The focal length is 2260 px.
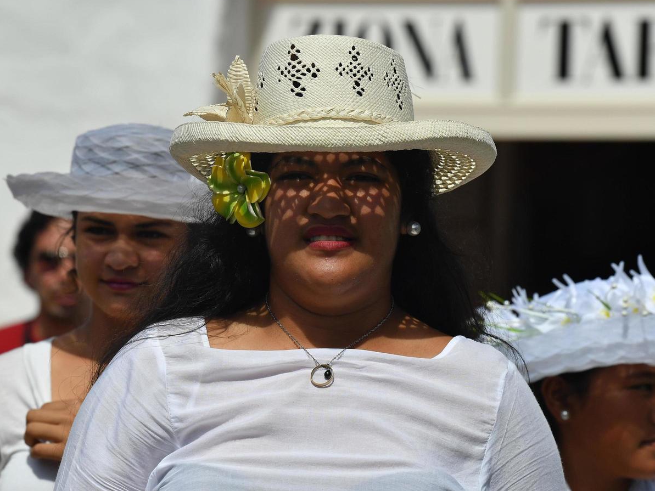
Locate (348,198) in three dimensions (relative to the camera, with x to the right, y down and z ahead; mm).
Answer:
(36, -81, 3903)

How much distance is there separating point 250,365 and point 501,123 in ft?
27.5

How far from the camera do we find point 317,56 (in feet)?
13.1

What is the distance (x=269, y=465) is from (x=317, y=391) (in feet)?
0.67

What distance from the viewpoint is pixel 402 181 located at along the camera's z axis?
4.18 metres

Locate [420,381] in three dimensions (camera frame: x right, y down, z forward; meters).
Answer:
(0.16, 0.23, 3.83)

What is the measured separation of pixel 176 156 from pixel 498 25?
812 centimetres

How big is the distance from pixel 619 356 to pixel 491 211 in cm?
840

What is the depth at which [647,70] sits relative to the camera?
12.0 metres

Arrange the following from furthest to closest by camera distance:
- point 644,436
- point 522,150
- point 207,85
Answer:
1. point 522,150
2. point 207,85
3. point 644,436

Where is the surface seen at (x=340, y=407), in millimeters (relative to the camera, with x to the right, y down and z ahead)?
(22, 268, 3739)

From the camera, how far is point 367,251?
3906 mm

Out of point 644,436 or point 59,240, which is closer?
point 644,436

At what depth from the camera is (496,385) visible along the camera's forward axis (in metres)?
3.87

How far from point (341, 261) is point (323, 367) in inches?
7.2

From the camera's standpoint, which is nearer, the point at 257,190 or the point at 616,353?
the point at 257,190

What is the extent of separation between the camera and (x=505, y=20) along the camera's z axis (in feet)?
39.6

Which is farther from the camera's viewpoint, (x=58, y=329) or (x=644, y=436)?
(x=58, y=329)

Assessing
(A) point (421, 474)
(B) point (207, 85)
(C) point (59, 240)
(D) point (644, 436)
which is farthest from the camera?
(B) point (207, 85)

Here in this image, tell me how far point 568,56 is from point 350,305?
8278 mm

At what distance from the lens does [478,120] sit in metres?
12.1

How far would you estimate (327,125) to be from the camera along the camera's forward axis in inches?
153

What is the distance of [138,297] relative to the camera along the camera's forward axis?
15.8 feet
